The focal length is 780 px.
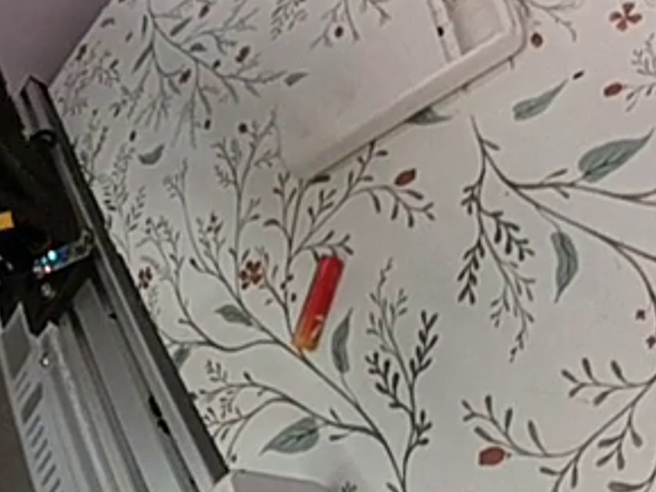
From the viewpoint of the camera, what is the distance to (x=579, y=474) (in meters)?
0.242

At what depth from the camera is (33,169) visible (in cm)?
22.0

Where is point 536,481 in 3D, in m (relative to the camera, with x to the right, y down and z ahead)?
(0.071, 0.081, 0.252)

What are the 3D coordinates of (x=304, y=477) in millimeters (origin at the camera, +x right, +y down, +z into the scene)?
(-10, 97, 319)

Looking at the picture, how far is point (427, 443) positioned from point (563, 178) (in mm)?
114

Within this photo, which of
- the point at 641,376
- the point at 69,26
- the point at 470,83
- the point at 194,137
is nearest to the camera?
the point at 641,376

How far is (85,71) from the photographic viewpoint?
2.064 ft

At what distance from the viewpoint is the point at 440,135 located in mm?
340

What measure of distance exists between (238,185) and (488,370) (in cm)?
19.6

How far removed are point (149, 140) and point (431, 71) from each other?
0.232 meters

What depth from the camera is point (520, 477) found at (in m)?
0.257

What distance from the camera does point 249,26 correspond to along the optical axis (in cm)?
48.1

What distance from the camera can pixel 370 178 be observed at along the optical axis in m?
0.359

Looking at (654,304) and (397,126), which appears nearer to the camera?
(654,304)

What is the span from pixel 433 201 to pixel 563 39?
90mm

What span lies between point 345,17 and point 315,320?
0.586 ft

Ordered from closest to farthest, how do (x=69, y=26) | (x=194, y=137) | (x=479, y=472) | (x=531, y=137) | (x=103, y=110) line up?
(x=479, y=472) → (x=531, y=137) → (x=194, y=137) → (x=103, y=110) → (x=69, y=26)

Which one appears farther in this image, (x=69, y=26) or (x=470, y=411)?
(x=69, y=26)

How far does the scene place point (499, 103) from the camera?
32.5 centimetres

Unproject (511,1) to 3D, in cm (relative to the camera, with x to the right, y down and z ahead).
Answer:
(8.4, -11.3, 34.2)

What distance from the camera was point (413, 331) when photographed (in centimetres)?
31.0

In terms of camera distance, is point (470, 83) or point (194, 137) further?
point (194, 137)

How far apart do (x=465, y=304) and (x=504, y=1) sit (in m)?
0.137
